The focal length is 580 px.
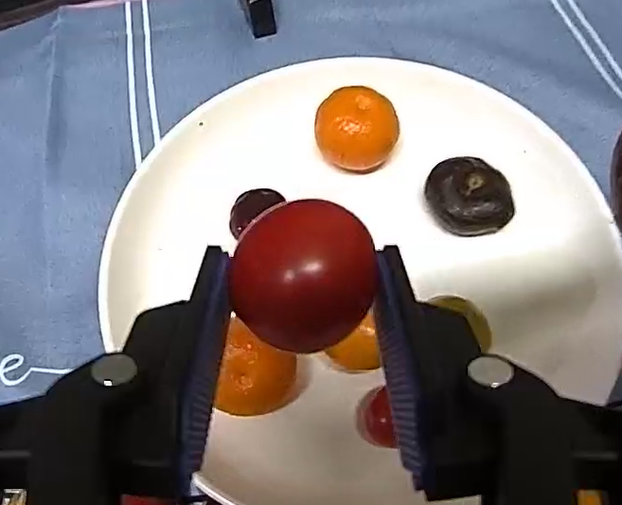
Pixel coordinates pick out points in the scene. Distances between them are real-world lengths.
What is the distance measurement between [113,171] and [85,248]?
0.172 feet

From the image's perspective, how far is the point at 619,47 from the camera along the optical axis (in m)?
0.349

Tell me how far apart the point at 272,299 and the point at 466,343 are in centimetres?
3.8

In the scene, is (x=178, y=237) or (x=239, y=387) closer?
(x=239, y=387)

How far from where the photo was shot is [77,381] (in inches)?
3.18

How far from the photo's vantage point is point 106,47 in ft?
1.217

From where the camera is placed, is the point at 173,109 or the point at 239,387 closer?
the point at 239,387

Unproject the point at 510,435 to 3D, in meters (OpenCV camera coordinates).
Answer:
(0.026, 0.026, 0.072)

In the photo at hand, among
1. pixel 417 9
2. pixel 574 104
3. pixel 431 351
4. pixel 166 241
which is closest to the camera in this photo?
pixel 431 351

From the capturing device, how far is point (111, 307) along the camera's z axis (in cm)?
25.8

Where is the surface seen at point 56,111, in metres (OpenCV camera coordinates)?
(-0.165, -0.085, 0.343)

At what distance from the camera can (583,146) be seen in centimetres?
32.1

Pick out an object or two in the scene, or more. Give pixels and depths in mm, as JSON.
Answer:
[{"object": "round white ceramic plate", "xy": [168, 213], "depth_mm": 294}, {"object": "small dark wrinkled fruit", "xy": [468, 196], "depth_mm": 287}, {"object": "orange mandarin", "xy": [357, 130], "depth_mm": 292}]

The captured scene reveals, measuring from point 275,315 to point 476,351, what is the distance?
3.9 centimetres

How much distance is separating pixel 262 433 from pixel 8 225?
0.186m

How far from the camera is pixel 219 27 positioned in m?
0.383

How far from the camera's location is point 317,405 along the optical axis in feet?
0.871

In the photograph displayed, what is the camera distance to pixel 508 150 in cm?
31.0
